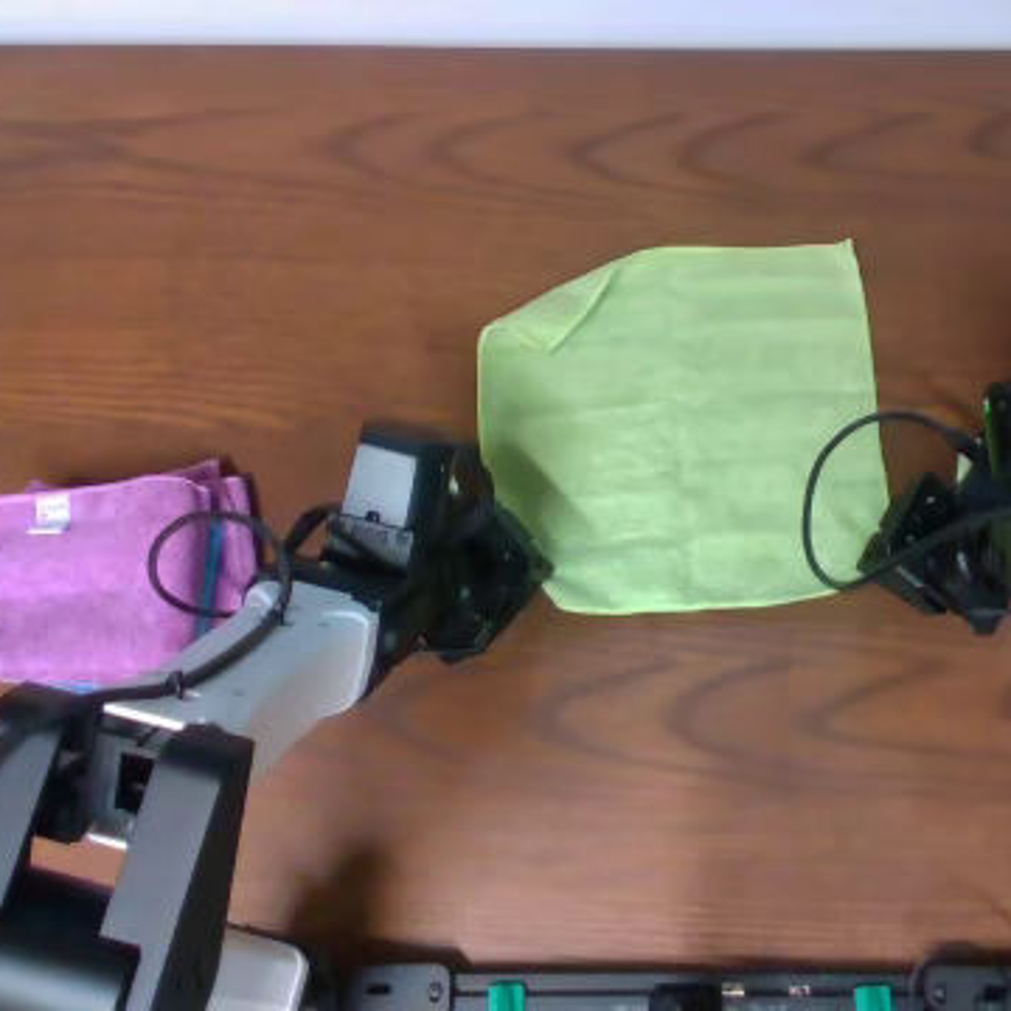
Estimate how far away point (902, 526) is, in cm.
80.6
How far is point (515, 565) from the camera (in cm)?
81.5
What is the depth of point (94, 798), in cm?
48.6
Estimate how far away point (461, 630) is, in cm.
83.7
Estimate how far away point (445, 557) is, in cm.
78.4
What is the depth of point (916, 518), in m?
0.812
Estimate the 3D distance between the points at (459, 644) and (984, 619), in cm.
34.2
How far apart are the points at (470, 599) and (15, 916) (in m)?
0.378
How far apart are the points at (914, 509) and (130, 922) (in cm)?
52.6
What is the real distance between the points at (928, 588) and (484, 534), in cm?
28.6
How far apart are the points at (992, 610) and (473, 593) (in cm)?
33.5
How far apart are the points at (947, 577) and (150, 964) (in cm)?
52.2
